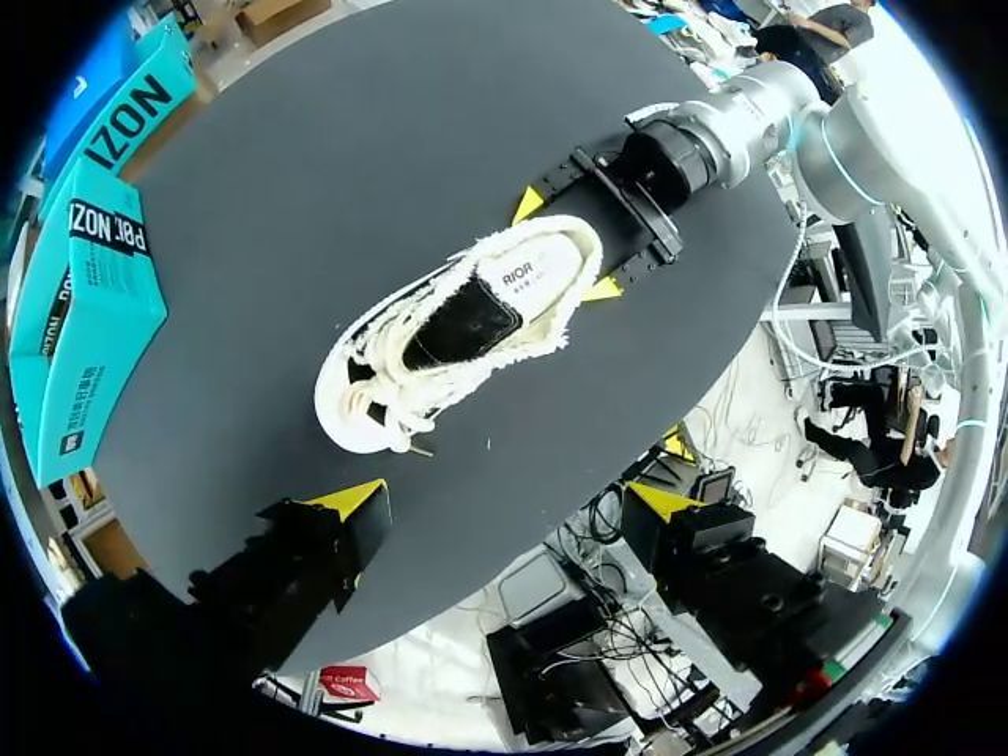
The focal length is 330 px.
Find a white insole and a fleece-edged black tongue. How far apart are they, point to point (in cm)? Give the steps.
White insole: at (529, 276), depth ≈ 26.0 cm
Fleece-edged black tongue: at (474, 322), depth ≈ 18.8 cm
Gap across the image ≈ 6.0 cm
Depth gap = 26.0 − 18.8 = 7.2 cm
Total distance = √(gap across the image² + depth gap²) = √(6.0² + 7.2²) = 9.4 cm
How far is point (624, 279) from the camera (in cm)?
26.7
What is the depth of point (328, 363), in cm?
22.1
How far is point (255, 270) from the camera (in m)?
0.233
